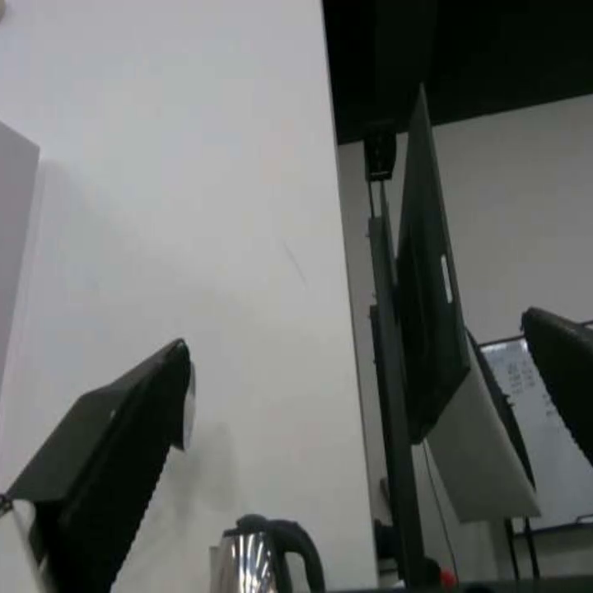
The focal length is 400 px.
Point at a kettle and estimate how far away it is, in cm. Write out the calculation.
Position in the image: (250, 565)
Opposite edges: (216, 553), (318, 553)
Span in the image = 318 − 216 = 102 px
Actual span ≈ 18.3 cm
Depth = focal length × actual span / span in the image = 400 × 18.3 / 102 = 71.8 cm
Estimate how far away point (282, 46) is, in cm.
110.6
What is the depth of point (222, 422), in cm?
89.4
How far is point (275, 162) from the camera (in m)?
1.027
